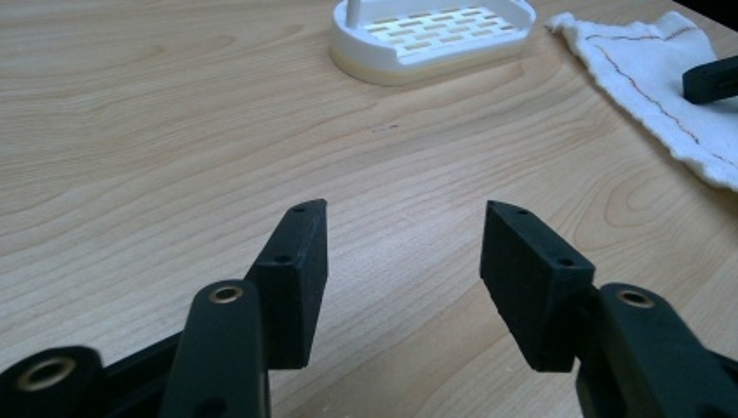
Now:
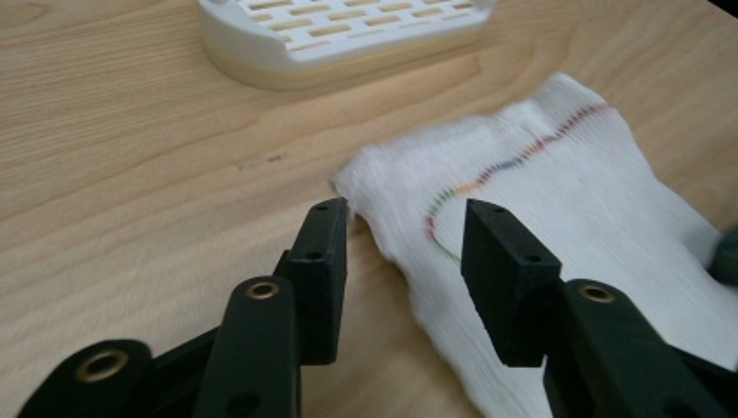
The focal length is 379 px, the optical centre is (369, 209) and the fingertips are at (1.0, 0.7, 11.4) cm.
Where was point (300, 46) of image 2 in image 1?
[402, 55]
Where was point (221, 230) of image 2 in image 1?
[371, 165]
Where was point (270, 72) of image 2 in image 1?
[384, 72]
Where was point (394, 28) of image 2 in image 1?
[461, 43]
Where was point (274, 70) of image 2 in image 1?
[386, 70]
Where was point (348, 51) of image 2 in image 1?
[434, 58]
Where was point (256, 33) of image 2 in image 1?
[377, 45]
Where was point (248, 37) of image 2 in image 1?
[372, 48]
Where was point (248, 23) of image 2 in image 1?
[372, 39]
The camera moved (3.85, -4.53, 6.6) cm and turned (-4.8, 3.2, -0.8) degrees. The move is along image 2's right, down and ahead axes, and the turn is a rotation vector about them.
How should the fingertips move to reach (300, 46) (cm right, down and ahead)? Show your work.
Same point in image 1: (402, 55)
Lens distortion: small
Without the rotation = (402, 55) rotated by (4.8, -3.2, 0.8) degrees = (384, 18)
Parallax in x = 384 - 300 = 84 px
Pixels from centre = 384 - 369 = 15 px
Depth = (focal length * move right - pixels from centre * move ahead) / parallax = (379 * 3.85 - 15 * 6.6) / 84 = (1459.15 - 99) / 84 = 1360.15 / 84 = 16.2 cm
Right of the camera = (x - centre x) * depth / focal length = (300 - 369) * 16.2 / 379 = -2.9 cm
Down from the camera = (y - centre y) * depth / focal length = (46 - 209) * 16.2 / 379 = -7.0 cm
From the fingertips = (right, down, depth) - fingertips = (-2.9, -7.0, 16.2) - (1.0, 0.7, 11.4) = (-3.9, -7.7, 4.8) cm
Between the fingers? no
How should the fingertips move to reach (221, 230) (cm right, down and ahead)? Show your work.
Same point in image 1: (371, 165)
Lens distortion: small
Without the rotation = (371, 165) rotated by (4.8, -3.2, 0.8) degrees = (351, 132)
Parallax in x = 351 - 221 = 130 px
Pixels from centre = 351 - 369 = -18 px
Depth = (focal length * move right - pixels from centre * move ahead) / parallax = (379 * 3.85 - (-18) * 6.6) / 130 = (1459.15 - (-118.8)) / 130 = 1577.95 / 130 = 12.1 cm
Right of the camera = (x - centre x) * depth / focal length = (221 - 369) * 12.1 / 379 = -4.7 cm
Down from the camera = (y - centre y) * depth / focal length = (230 - 209) * 12.1 / 379 = 0.7 cm
From the fingertips = (right, down, depth) - fingertips = (-4.7, 0.7, 12.1) - (1.0, 0.7, 11.4) = (-5.7, 0.0, 0.7) cm
Between the fingers? no
